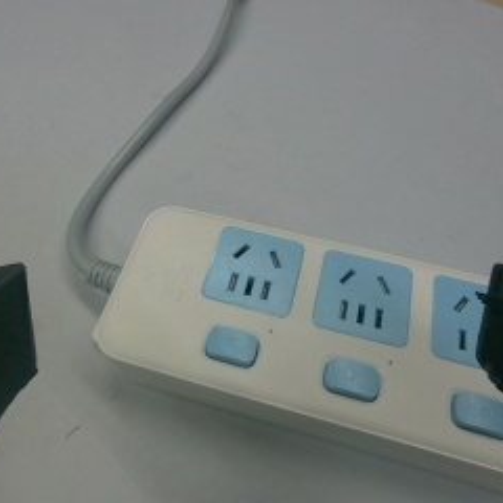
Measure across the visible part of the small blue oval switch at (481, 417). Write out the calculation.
Real size: about 1.2 cm
Edge pixels: (477, 433), (488, 397)
Apparent size = sqrt((488 - 477)^2 + (433 - 397)^2) = 38 px
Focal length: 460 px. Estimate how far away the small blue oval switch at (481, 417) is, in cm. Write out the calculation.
Depth = focal length * real size / apparent size = 460 * 1.2 / 38 = 14.5 cm
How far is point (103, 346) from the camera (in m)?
0.16
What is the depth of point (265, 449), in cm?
17.0
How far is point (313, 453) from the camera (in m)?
0.17
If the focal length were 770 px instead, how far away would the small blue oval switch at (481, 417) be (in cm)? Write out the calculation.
Depth = focal length * real size / apparent size = 770 * 1.2 / 38 = 24.3 cm
